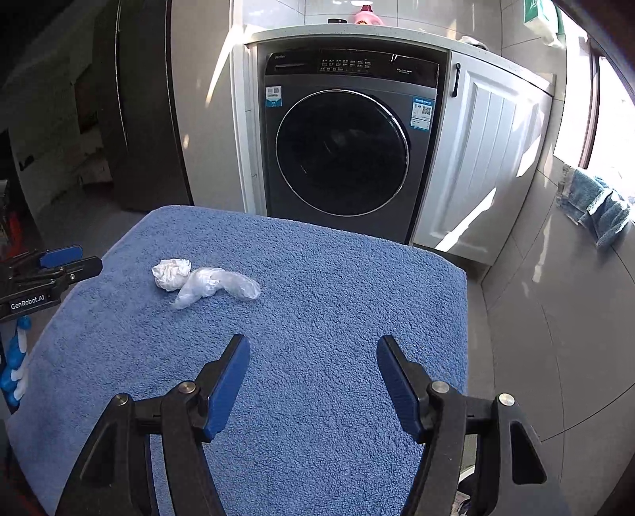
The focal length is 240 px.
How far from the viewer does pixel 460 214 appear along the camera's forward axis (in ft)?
2.606

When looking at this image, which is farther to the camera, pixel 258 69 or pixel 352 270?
pixel 258 69

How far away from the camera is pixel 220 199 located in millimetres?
1016

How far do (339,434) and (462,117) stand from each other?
884mm

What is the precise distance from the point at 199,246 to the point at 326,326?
23.5 cm

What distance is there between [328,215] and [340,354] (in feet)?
2.583

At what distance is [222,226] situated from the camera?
0.385m

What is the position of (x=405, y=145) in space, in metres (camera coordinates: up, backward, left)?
(0.423, -0.664, -0.297)

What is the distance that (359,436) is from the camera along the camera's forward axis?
0.568 feet

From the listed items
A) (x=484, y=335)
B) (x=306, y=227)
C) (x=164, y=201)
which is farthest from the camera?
(x=164, y=201)

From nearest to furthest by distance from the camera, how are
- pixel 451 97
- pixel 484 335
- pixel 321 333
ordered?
pixel 321 333, pixel 451 97, pixel 484 335

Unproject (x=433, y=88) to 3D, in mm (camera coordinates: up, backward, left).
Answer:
(581, -516, -372)

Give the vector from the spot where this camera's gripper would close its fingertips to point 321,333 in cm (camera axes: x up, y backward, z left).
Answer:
(-2.2, -11.9, -0.7)

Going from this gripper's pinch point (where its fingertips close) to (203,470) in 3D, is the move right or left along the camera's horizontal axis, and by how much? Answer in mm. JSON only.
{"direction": "left", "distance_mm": 28}

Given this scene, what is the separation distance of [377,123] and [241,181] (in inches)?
22.66

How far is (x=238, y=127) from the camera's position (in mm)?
766

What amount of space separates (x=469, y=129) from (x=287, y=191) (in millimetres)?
736

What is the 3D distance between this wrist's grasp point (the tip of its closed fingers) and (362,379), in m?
0.111

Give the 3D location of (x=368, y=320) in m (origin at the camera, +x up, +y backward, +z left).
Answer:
(-0.047, -0.260, -0.060)

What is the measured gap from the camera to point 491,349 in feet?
2.362

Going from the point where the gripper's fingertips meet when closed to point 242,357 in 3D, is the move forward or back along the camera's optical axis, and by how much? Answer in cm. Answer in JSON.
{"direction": "back", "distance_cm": 2.7}

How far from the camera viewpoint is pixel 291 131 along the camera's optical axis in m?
0.761

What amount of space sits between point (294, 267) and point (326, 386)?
161 mm

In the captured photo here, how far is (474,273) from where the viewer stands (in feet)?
3.307

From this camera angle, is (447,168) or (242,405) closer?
(242,405)

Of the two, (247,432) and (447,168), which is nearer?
(247,432)

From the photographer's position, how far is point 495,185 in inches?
25.83
